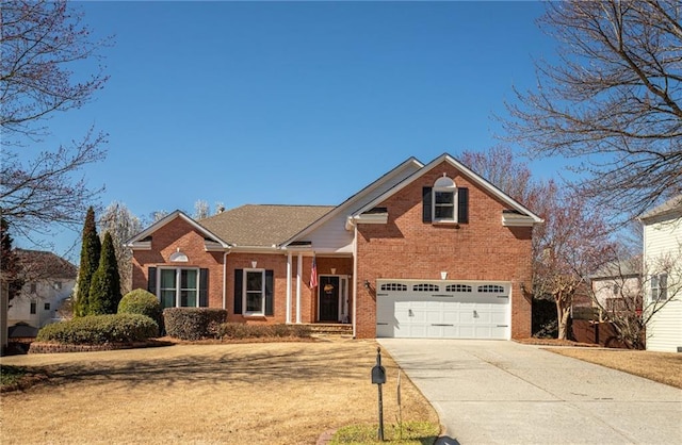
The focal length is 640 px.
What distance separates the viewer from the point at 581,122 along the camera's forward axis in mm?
12906

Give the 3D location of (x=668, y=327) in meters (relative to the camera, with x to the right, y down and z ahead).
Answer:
(13.08, 4.19, 25.52)

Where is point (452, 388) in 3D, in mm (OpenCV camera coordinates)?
(2103, 3129, 12070)

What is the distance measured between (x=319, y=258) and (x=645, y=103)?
16833mm

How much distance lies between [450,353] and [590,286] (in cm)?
1030

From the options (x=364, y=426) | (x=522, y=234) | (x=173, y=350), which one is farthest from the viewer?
(x=522, y=234)

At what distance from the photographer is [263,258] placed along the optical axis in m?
26.7

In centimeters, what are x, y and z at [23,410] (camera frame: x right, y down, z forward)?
(-547, 325, 1103)

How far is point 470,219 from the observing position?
22875 millimetres

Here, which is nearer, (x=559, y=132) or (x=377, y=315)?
(x=559, y=132)

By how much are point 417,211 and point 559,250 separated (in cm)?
947

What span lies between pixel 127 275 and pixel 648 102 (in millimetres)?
38226

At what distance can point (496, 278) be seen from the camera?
22672 millimetres

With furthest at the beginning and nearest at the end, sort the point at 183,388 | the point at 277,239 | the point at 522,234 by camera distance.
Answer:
the point at 277,239 → the point at 522,234 → the point at 183,388

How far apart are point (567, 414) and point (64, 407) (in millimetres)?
8452

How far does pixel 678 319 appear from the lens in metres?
25.0

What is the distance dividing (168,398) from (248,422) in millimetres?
2614

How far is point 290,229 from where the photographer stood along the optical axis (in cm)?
2873

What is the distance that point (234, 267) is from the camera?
26531 mm

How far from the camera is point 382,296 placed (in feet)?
74.5

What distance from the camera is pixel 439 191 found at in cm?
2297

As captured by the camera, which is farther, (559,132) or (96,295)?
(96,295)

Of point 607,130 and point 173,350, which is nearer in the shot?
point 607,130
